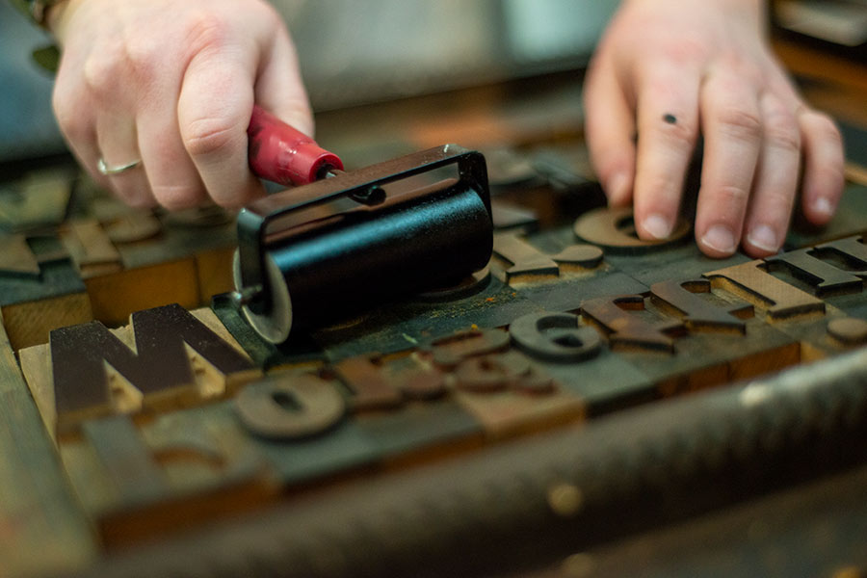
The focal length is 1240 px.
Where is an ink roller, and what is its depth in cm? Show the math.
Location: (353, 230)
Endpoints: (235, 253), (489, 203)
Size in the image = sqrt((489 - 235)^2 + (253 - 203)^2) = 259 px
Actual size: about 9.8 cm
Depth = focal length * actual size / size in the image = 1240 * 9.8 / 259 = 46.9 cm
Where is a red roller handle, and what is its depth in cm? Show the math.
Location: (285, 151)
Endpoints: (247, 129), (342, 170)
Size in the image = sqrt((342 - 247)^2 + (170 - 129)^2) = 103 px
Actual size: about 4.2 cm
Depth = focal length * actual size / size in the image = 1240 * 4.2 / 103 = 50.6 cm
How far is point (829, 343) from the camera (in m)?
0.439
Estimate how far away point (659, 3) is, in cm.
67.4
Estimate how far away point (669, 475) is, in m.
0.388
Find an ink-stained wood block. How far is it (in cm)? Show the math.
Location: (134, 366)
Endpoints: (28, 383), (242, 351)
Size in the image = sqrt((242 - 28)^2 + (383 - 351)^2) = 216 px
Actual size: about 7.7 cm
Depth = focal length * actual size / size in the image = 1240 * 7.7 / 216 = 44.2 cm
